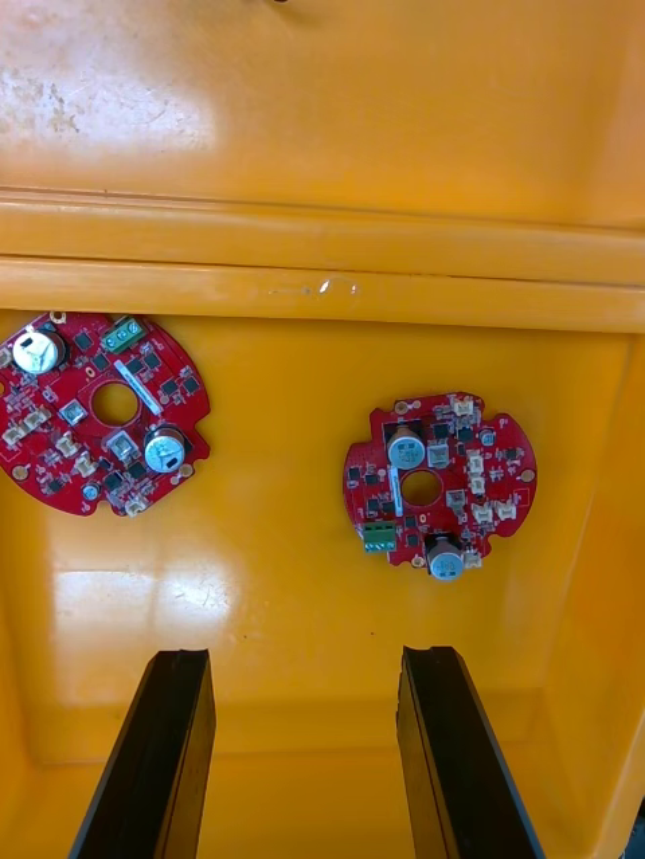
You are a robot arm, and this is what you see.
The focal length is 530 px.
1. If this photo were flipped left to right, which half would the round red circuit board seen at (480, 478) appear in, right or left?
left
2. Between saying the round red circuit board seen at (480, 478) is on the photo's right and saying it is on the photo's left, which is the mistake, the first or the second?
the second
